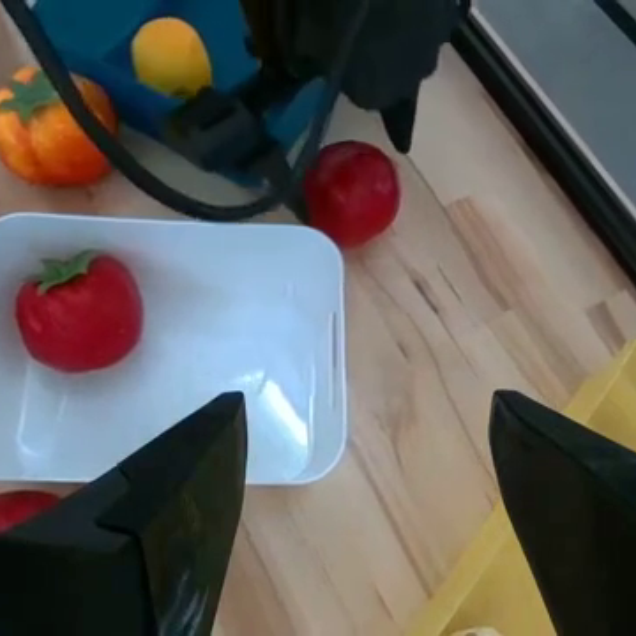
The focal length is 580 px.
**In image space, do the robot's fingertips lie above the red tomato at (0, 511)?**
Yes.

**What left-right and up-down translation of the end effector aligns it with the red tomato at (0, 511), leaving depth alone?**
Left: 160 mm and down: 128 mm.

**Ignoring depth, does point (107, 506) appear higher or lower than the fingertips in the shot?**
Lower.

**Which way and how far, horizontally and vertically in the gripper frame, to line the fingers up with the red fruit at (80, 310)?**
Left: 134 mm and down: 48 mm.

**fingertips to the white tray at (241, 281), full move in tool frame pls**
Left: 55 mm, down: 50 mm and forward: 254 mm.

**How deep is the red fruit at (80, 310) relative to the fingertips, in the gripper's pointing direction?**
About 194 mm.

